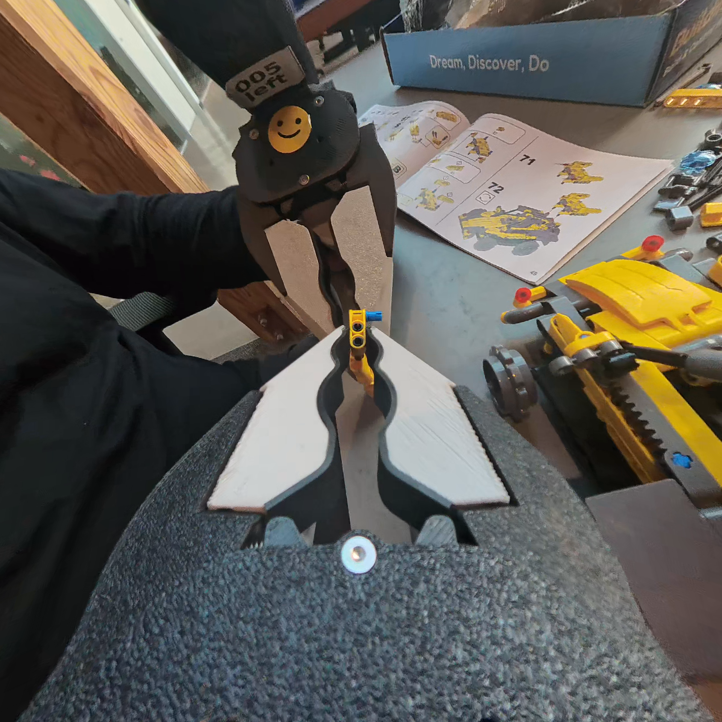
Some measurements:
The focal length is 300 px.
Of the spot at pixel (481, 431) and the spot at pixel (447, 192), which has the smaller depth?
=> the spot at pixel (481, 431)
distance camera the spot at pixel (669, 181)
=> approximately 19.4 cm
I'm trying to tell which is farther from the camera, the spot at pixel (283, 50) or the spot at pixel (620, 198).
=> the spot at pixel (620, 198)
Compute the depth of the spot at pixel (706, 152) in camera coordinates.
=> approximately 19.2 cm
